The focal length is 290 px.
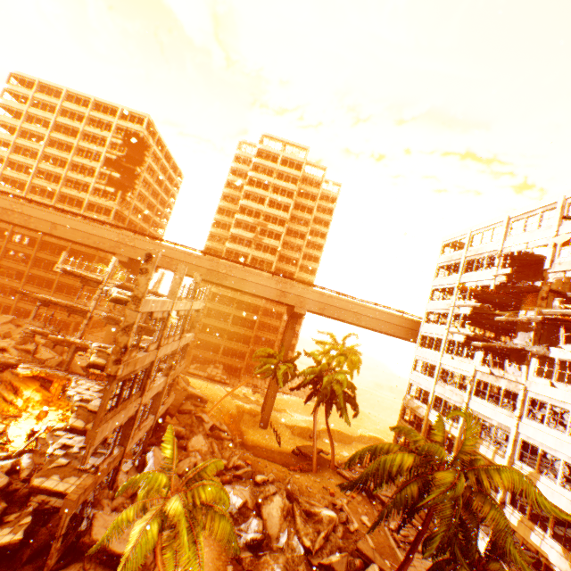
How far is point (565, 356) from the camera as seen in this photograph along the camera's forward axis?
19.0 metres

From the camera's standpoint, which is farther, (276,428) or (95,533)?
(276,428)

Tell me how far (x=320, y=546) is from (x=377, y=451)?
10003 millimetres

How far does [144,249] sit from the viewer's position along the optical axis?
120ft

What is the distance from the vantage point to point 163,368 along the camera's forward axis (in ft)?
77.3

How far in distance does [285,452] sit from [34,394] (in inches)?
1040

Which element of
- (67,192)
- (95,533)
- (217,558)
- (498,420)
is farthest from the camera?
(67,192)

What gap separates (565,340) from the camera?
87.8 ft

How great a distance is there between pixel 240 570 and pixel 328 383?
1729 centimetres

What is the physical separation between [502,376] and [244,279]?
92.5 ft

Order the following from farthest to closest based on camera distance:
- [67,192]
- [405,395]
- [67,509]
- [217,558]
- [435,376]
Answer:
[67,192] → [405,395] → [435,376] → [217,558] → [67,509]

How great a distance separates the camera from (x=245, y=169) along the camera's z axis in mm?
61531

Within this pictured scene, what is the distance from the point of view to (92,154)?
55.0m

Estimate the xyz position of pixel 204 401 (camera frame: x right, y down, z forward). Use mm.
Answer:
(-9660, 13823, 34156)

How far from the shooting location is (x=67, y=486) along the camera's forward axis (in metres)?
13.1

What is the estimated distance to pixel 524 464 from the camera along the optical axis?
19609 millimetres

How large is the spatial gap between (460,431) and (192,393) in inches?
1078

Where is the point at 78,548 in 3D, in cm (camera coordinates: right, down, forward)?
(-996, 1262, 1371)

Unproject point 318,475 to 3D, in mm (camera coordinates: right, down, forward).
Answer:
(3247, 18994, 28469)

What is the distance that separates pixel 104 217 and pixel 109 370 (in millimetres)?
47962

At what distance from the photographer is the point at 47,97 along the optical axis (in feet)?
169

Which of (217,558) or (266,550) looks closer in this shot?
(217,558)
